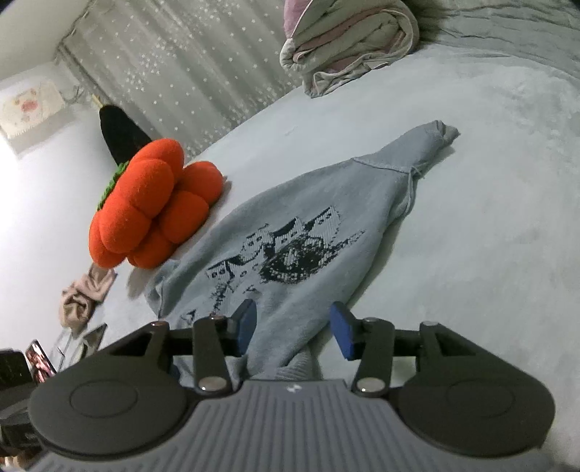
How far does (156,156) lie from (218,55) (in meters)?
1.704

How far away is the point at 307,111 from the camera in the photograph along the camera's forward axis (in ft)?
2.385

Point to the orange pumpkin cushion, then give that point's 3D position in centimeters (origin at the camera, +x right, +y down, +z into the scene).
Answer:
[152, 207], at (-26.6, -6.4, 46.0)

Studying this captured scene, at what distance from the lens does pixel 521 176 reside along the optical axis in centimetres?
18.4

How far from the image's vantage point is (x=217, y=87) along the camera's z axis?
5.870 feet

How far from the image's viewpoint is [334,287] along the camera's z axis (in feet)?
0.744

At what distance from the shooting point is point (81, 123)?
162.7 centimetres

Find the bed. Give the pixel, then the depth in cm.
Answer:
[489, 225], 18.3 cm

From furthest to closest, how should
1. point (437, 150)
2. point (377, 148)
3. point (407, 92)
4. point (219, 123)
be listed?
point (219, 123) > point (407, 92) > point (377, 148) > point (437, 150)

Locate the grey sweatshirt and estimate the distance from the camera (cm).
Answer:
[312,232], 31.4 cm

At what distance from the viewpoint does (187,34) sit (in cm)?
148.7

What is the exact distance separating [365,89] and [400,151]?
15.87 inches

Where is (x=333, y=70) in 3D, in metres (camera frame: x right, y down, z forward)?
(0.130, -0.549, 0.737)

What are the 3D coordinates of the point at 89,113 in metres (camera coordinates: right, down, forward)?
(-1.842, -1.155, 1.715)

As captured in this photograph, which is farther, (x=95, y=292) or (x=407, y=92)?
(x=95, y=292)

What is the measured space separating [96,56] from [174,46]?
843 millimetres

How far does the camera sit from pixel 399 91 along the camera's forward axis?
463 millimetres

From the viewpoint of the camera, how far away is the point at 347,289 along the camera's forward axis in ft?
0.732

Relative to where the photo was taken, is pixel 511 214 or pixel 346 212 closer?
pixel 511 214

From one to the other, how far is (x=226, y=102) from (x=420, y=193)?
2017 mm
